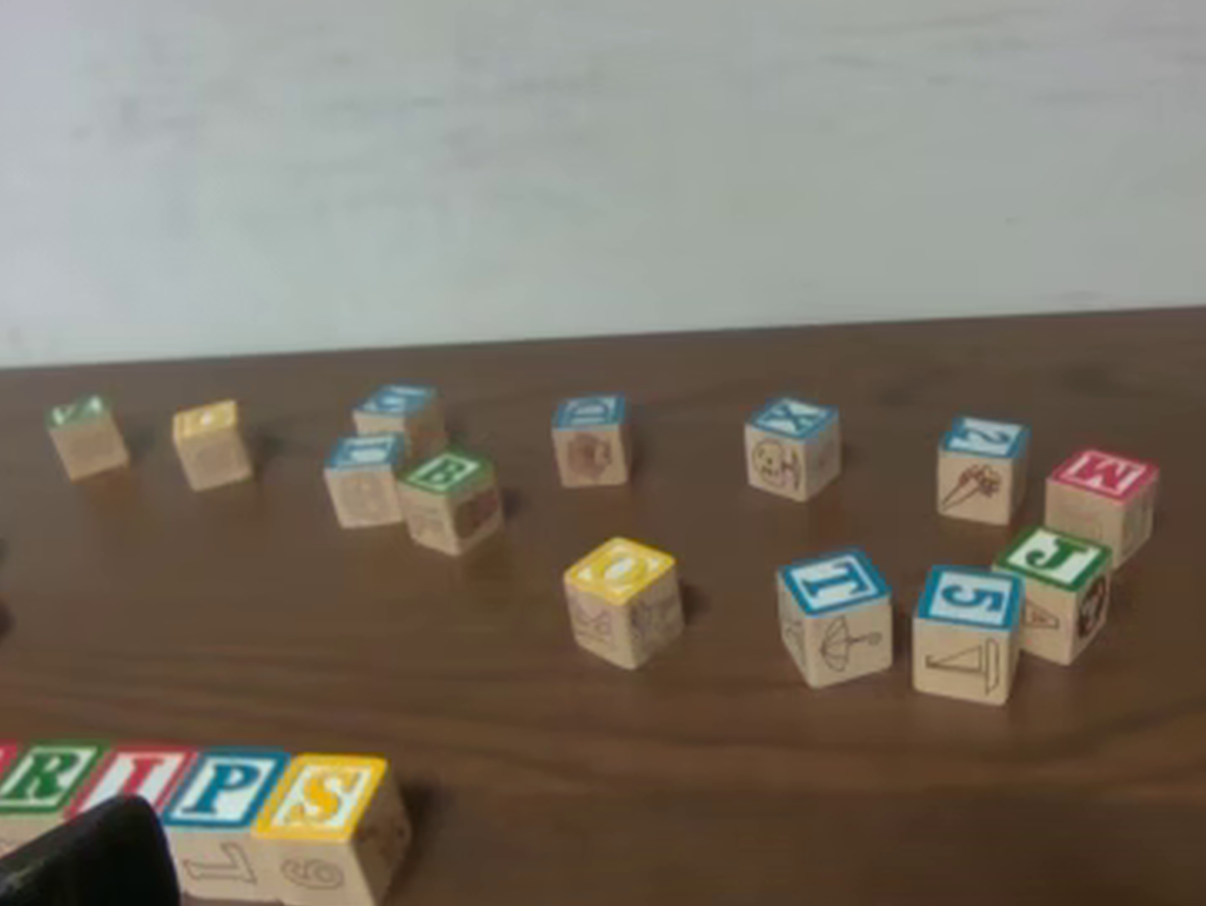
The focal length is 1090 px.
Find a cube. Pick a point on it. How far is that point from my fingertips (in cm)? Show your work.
Where the fingertips would meet: at (698, 892), depth ≈ 9.5 cm
Cube: at (967, 613), depth ≈ 33.7 cm
Ahead = object depth - fingertip depth = 33.7 - 9.5 = 24.2 cm
Right of the fingertips ≈ 8.3 cm
Down from the fingertips ≈ 0.2 cm
Distance = sqrt(ahead^2 + right^2 + down^2) = sqrt(24.2^2 + 8.3^2 + 0.2^2) = 25.6 cm
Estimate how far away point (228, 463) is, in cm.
52.2
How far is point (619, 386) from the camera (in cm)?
57.8
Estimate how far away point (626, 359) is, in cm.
60.8
